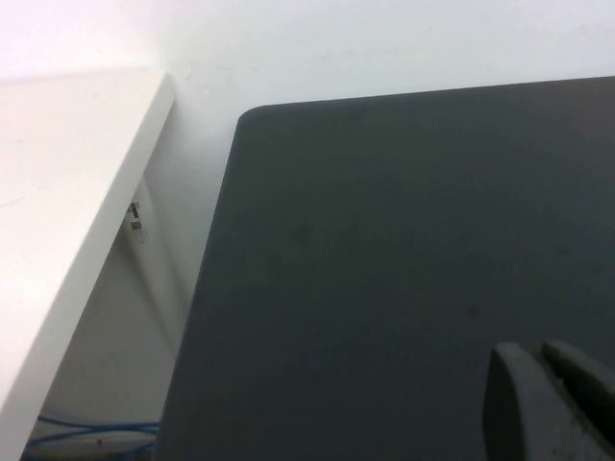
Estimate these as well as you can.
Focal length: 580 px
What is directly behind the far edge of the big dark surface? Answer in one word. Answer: wall
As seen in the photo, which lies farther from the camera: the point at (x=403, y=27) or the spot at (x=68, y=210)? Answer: That's the point at (x=403, y=27).
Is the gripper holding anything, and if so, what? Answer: Nothing that can be seen
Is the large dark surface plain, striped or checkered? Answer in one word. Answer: plain
